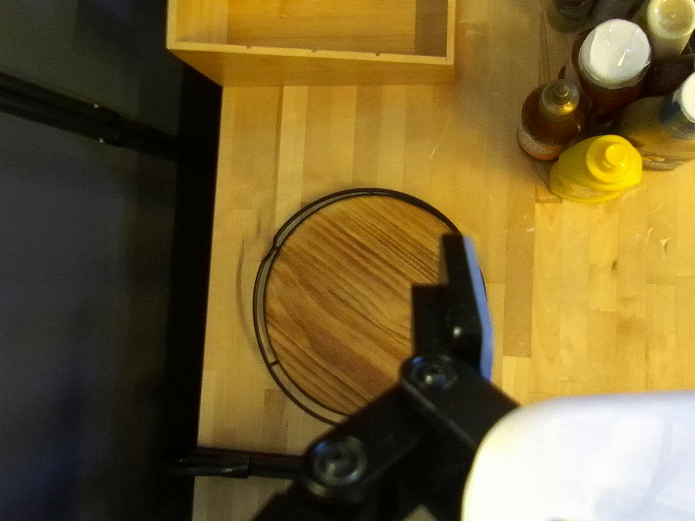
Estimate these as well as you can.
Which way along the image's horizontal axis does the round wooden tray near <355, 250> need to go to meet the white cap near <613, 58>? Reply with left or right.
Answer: right
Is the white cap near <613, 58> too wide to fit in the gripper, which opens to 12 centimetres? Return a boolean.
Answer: false
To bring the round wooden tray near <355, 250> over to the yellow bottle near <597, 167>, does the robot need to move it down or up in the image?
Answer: up
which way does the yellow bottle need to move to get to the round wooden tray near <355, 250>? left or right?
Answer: left
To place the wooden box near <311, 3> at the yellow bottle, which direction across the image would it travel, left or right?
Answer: right
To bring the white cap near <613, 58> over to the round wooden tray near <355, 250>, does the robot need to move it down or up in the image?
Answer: down
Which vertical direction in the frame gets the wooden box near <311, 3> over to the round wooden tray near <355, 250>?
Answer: down
